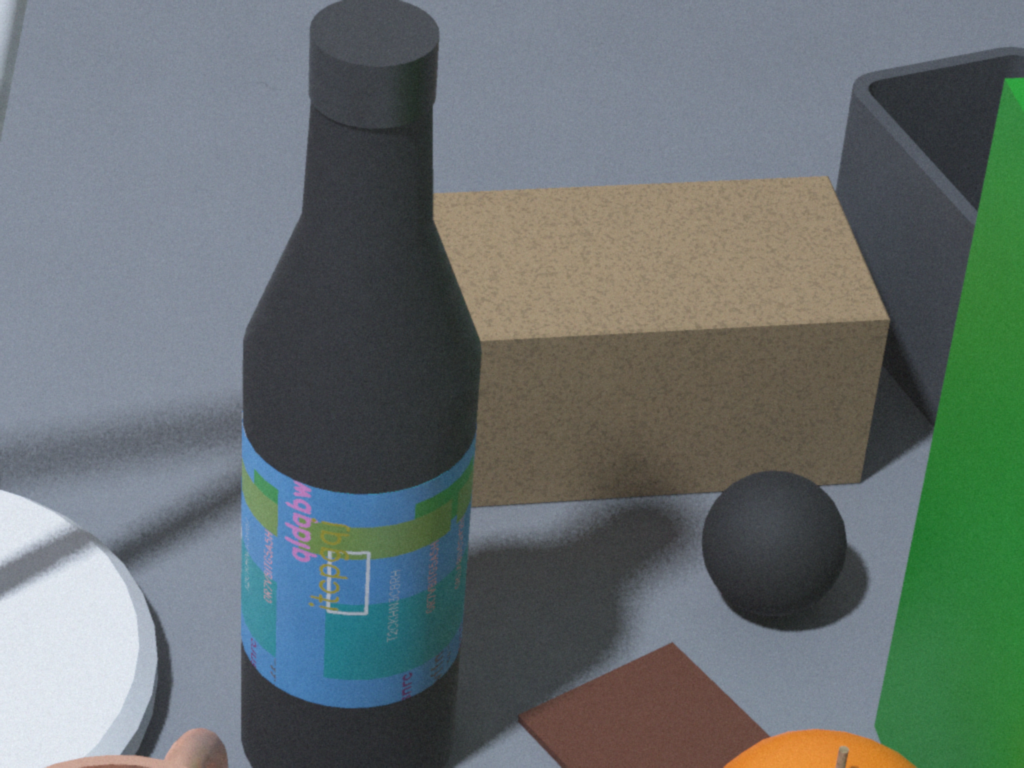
* **farther from lens, the box near (664, 336) or the bottle near (359, 426):** The box
* **the ball near (774, 543) depth value:** 83.0 cm
* **camera-to-point (836, 103) distance:** 107.7 cm
